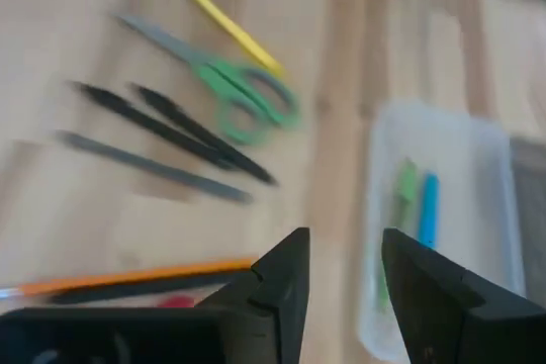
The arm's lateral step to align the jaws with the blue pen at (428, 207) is nine centimetres right.
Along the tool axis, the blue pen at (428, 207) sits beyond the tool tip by seventeen centimetres.
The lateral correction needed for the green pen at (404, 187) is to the right.
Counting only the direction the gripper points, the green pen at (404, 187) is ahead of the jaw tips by nineteen centimetres.
